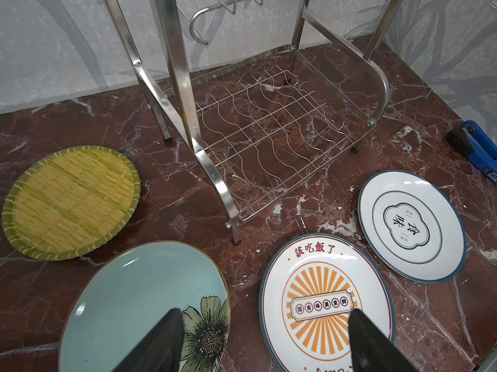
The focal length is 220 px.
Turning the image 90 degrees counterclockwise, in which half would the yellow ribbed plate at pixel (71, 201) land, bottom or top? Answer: Bottom
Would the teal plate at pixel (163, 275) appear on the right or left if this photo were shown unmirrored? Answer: Left
